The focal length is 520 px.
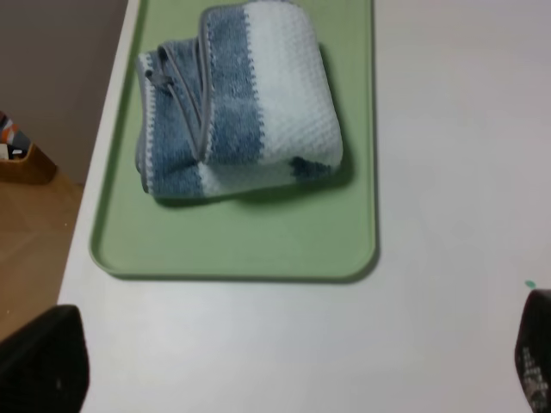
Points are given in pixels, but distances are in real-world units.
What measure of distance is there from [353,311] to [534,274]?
6.10 inches

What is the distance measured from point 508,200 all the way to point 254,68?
0.846ft

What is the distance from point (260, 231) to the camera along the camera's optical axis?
0.483m

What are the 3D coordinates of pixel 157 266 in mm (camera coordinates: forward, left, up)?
(479, 106, -56)

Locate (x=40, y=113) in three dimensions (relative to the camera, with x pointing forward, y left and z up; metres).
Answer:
(1.079, 0.476, 0.188)

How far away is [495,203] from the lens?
18.71 inches

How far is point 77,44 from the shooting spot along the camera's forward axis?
34.95 inches

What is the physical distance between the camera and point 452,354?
426 millimetres

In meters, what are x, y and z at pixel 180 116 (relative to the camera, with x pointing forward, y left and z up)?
(0.506, 0.090, 0.085)

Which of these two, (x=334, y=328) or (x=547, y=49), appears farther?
(x=547, y=49)

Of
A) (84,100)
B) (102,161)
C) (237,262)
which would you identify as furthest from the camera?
(84,100)

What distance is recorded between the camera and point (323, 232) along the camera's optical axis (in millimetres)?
477

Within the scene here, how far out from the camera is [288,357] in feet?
1.431

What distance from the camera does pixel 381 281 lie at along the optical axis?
0.455 meters

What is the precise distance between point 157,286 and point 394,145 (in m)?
0.260

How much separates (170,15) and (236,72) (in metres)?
0.181

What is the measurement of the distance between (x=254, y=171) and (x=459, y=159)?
0.195m

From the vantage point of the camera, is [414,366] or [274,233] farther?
[274,233]

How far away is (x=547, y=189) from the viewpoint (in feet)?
1.561

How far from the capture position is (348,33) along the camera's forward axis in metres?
0.570

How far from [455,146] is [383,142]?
6.7 centimetres

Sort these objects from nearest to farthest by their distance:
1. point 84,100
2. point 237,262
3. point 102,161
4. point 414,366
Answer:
point 414,366 < point 237,262 < point 102,161 < point 84,100
